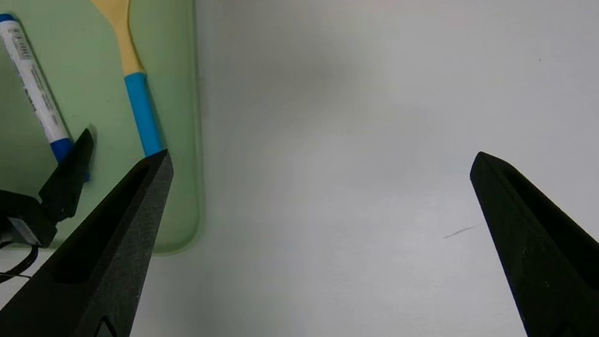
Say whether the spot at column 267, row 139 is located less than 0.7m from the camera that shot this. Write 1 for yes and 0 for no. 1
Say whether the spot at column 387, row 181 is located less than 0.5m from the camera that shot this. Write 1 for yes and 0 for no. 1
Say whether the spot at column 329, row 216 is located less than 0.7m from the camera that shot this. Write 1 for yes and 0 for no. 1
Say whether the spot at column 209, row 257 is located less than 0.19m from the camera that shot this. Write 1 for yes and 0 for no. 0
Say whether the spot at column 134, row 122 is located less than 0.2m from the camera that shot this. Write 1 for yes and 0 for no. 0
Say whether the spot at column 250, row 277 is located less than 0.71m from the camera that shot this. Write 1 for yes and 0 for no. 1
